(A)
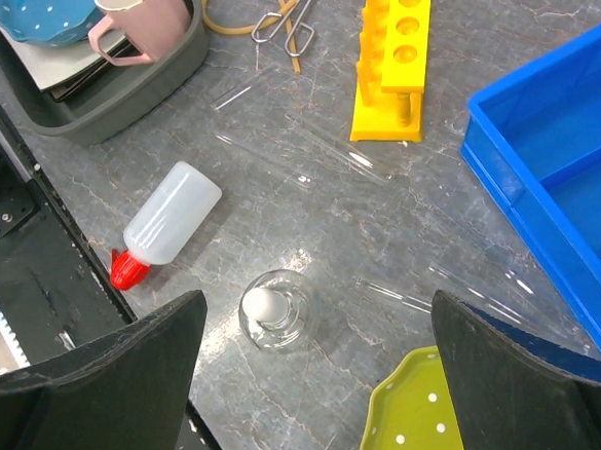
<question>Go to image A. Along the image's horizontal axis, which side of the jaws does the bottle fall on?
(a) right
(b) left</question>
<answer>b</answer>
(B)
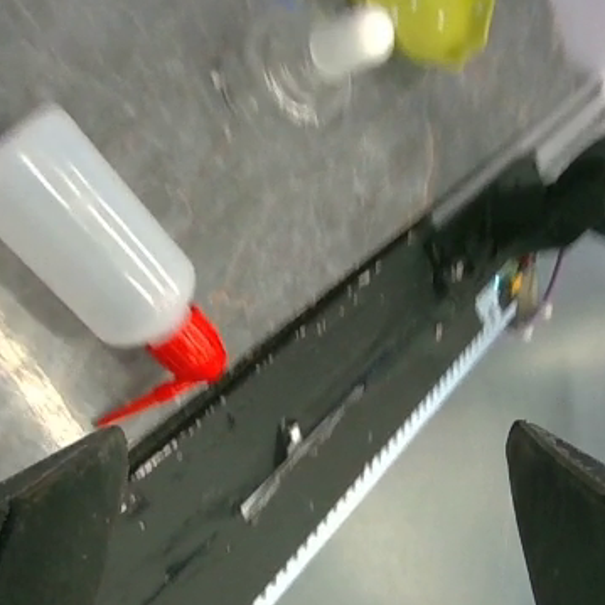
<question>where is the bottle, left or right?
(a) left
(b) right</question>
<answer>a</answer>
